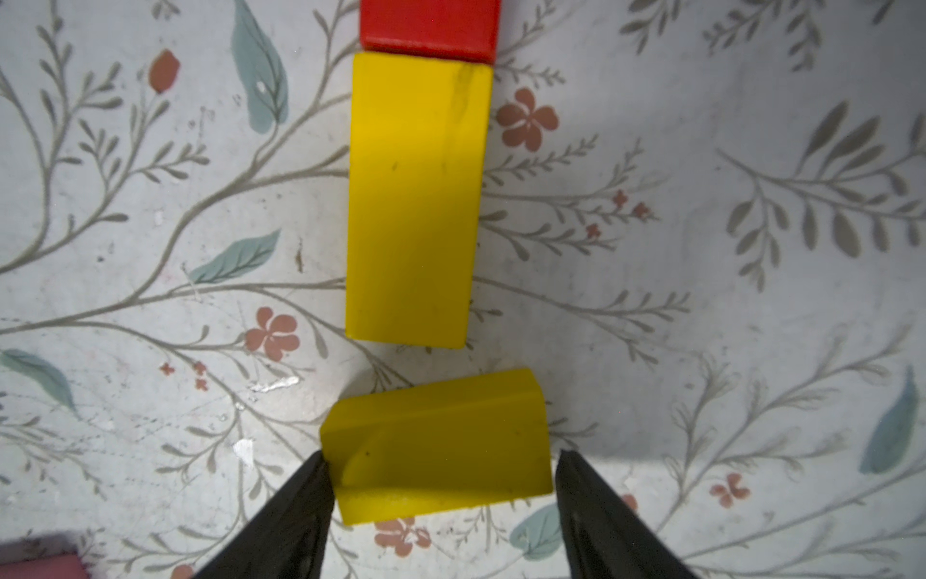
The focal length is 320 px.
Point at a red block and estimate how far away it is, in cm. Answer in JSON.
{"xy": [445, 29], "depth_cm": 6.8}
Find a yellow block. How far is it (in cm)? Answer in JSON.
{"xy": [445, 445], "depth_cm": 8.5}
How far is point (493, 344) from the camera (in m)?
0.10
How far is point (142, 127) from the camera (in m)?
0.09
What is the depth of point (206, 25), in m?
0.08
